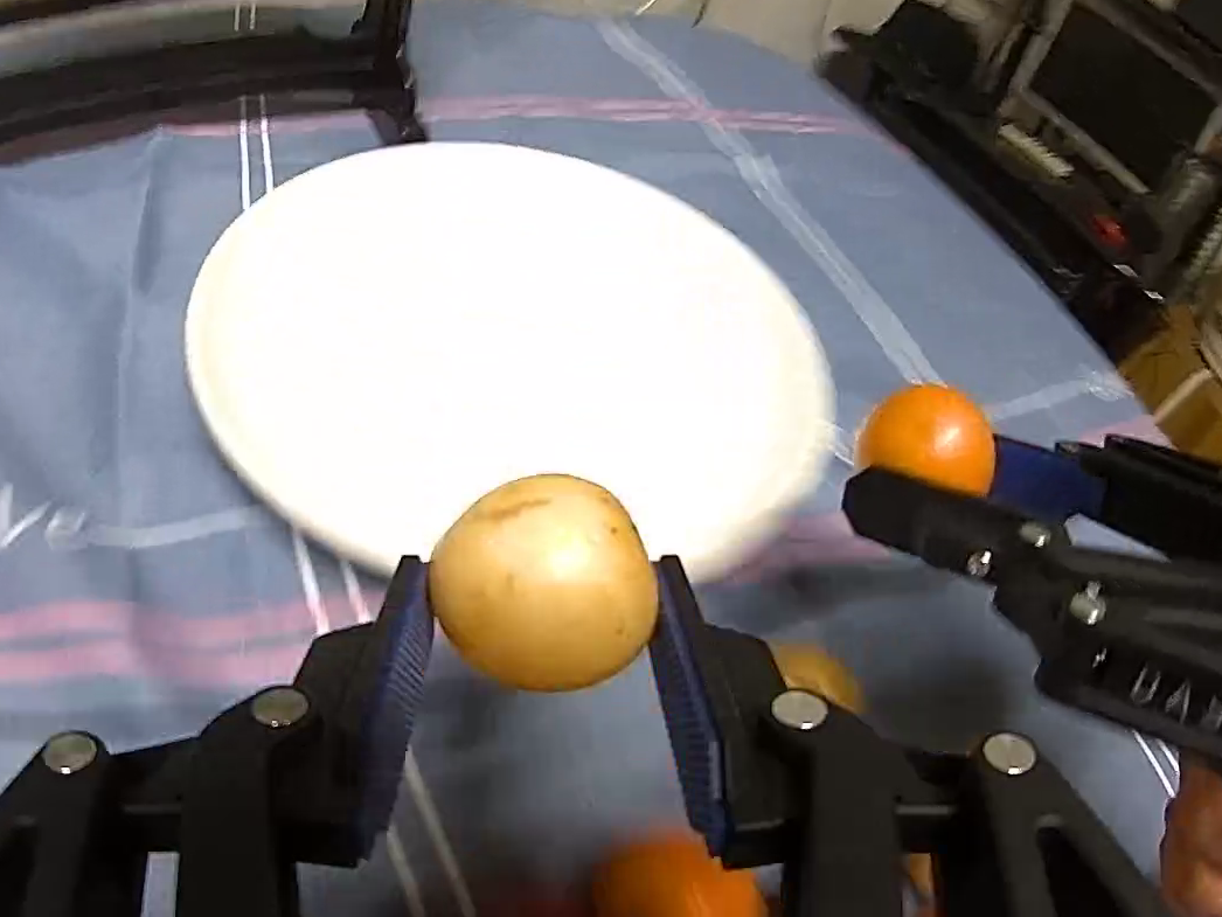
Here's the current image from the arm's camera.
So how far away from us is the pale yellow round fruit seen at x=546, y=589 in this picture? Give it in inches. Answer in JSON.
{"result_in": 4.0}
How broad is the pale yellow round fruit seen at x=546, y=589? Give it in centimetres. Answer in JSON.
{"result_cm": 3.3}
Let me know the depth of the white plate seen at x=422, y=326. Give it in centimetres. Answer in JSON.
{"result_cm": 30.2}
